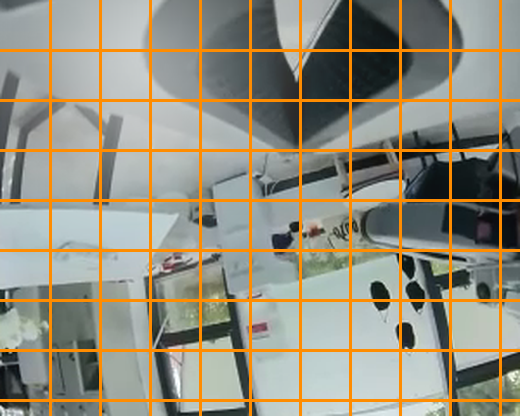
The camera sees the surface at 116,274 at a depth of 1.13 m.
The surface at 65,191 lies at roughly 1.71 m from the camera.
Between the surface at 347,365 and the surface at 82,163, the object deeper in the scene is the surface at 347,365.
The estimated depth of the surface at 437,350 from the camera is 1.57 m.
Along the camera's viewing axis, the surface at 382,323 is 1.83 m out.
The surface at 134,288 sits 2.42 m from the camera.
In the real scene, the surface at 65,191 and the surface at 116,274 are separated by 1.02 m, point to point.
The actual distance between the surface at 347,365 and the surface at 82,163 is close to 2.41 m.
